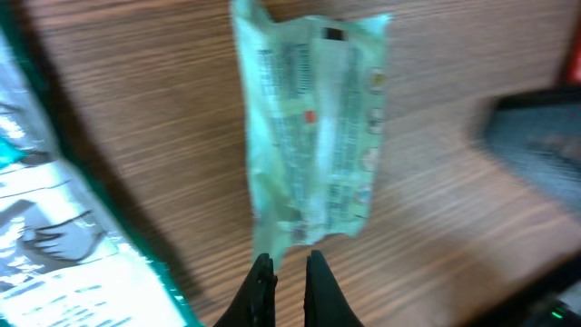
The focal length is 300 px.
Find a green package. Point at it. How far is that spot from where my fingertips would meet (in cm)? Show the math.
Where the fingertips would meet: at (288, 268), depth: about 9.5 cm
Green package: at (311, 57), depth: about 11.4 cm
Ahead = object depth - fingertip depth = 11.4 - 9.5 = 1.9 cm
Right of the fingertips: about 0.9 cm
Down from the fingertips: about -7.5 cm
Distance = sqrt(ahead^2 + right^2 + down^2) = sqrt(1.9^2 + 0.9^2 + (-7.5)^2) = 7.8 cm
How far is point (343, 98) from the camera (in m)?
0.125
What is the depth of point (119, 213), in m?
0.138
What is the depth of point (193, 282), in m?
0.168
